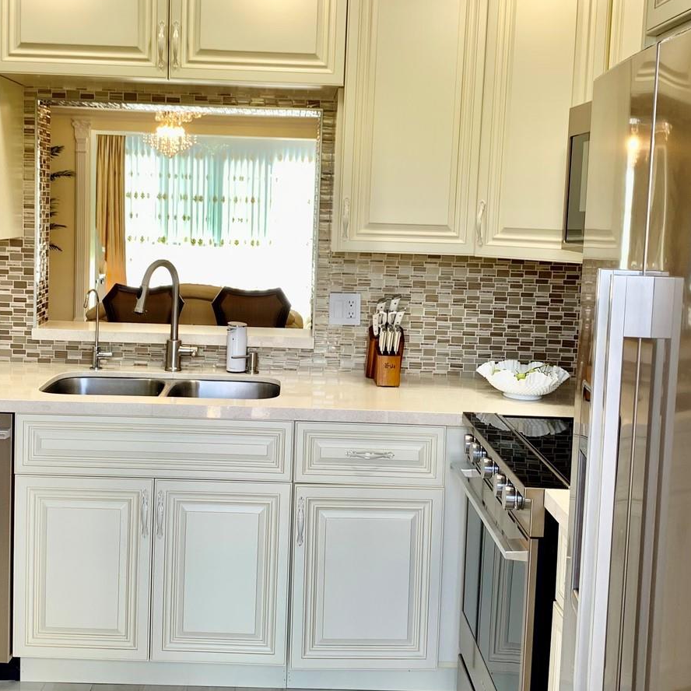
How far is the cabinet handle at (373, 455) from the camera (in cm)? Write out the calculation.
Endpoints: (345, 454), (394, 455)
True span: about 14.6 cm
Span in the image = sqrt((394 - 345)^2 + (455 - 454)^2) = 49 px
Focal length: about 940 px
Distance from the camera = focal length * true span / span in the image = 940 * 14.6 / 49 = 280.1 cm
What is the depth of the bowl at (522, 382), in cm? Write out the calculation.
Endpoints: (476, 369), (570, 376)
True span: about 30.9 cm
Span in the image = sqrt((570 - 476)^2 + (376 - 369)^2) = 94 px
Distance from the camera = focal length * true span / span in the image = 940 * 30.9 / 94 = 309.0 cm
